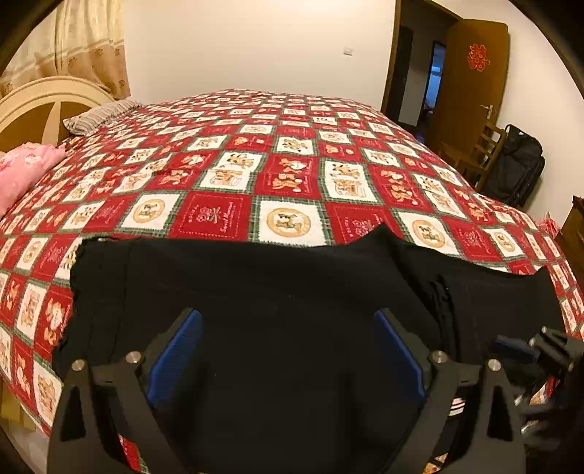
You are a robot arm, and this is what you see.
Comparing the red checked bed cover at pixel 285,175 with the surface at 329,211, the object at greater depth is the red checked bed cover at pixel 285,175.
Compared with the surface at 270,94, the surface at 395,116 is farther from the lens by two hundred four centimetres.
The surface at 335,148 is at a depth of forty-four centimetres.
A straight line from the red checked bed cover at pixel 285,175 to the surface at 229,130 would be twenty-seven centimetres long.
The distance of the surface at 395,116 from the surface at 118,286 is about four hundred thirty-eight centimetres.
